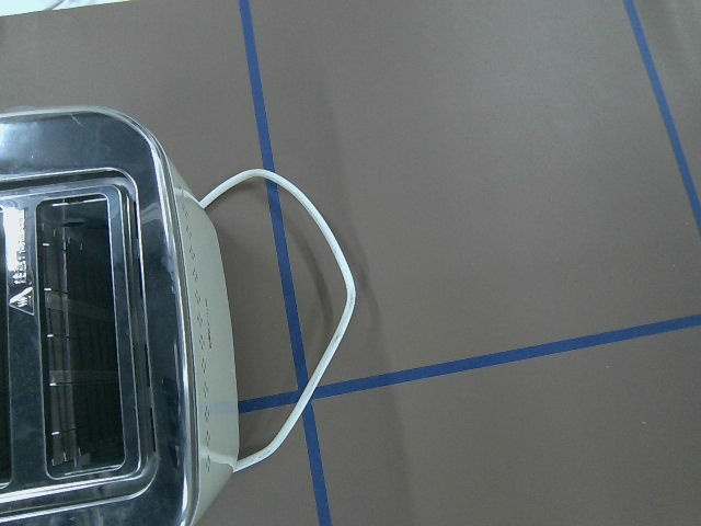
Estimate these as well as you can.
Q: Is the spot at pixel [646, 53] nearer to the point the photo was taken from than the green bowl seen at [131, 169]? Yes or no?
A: Not visible
Q: Estimate how far from the lens the toaster seen at [98, 328] is. Answer in cm. A rough figure will do. Say it as you would aloud.
A: Thirty-four centimetres
